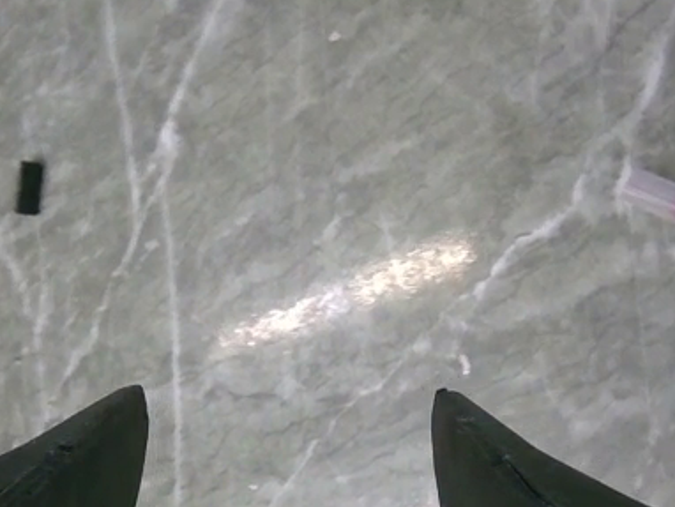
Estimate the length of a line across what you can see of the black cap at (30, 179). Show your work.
Actual span ≈ 3.1 cm
Edges: (27, 215), (32, 160)
Span in the image = √((32 − 27)² + (215 − 160)²) = 55 px
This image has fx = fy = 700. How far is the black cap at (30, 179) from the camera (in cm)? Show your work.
Distance = focal length × actual span / span in the image = 700 × 3.1 / 55 = 39.5 cm
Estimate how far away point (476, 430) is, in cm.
11.6
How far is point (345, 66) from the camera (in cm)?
30.3
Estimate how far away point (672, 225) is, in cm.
24.9
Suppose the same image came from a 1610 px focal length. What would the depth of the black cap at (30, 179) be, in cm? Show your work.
Distance = focal length × actual span / span in the image = 1610 × 3.1 / 55 = 90.7 cm
